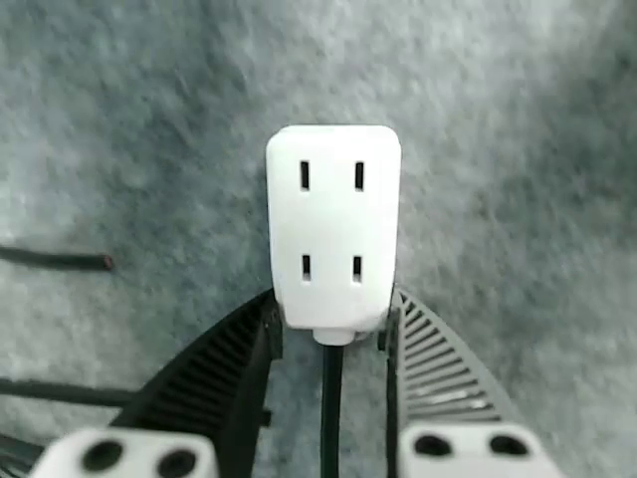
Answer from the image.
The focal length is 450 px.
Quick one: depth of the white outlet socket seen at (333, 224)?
10.8 cm
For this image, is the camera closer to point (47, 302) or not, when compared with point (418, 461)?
No
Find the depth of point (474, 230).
11.3 cm
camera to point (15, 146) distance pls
12.7 cm
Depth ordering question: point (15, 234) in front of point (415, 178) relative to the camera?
No
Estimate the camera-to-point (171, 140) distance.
12.0 cm
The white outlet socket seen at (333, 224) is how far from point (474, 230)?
3.6 cm
